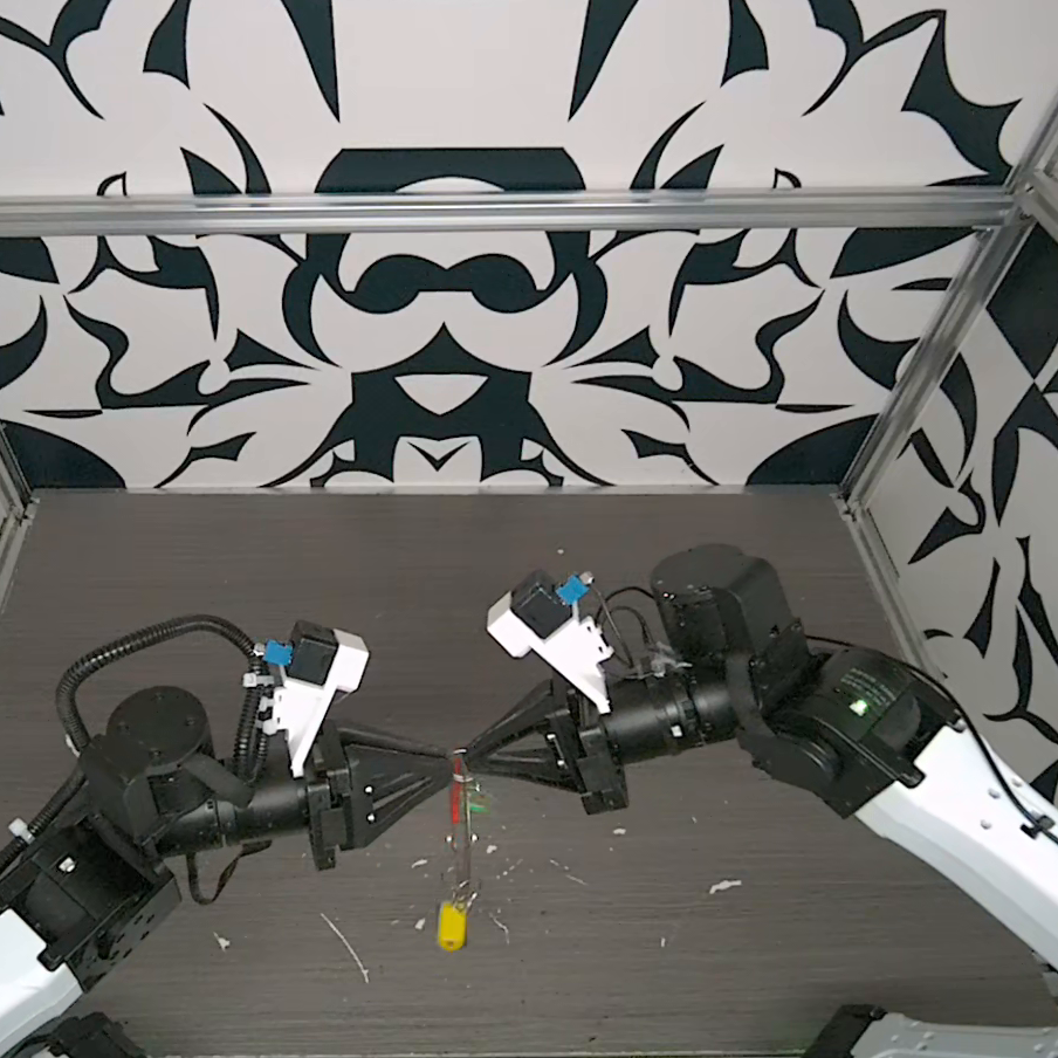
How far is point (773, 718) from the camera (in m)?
0.514
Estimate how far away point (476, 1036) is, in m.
0.799
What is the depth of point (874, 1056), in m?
0.630
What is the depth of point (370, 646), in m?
0.566
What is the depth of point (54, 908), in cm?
50.4
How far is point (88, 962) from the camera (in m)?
0.503
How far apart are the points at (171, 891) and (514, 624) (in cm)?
26.3
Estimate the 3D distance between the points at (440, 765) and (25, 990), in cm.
27.4
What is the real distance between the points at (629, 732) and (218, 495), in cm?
81.9
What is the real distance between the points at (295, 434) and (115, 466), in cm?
26.8
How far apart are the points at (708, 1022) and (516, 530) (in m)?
0.650
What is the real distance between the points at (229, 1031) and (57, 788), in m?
0.391
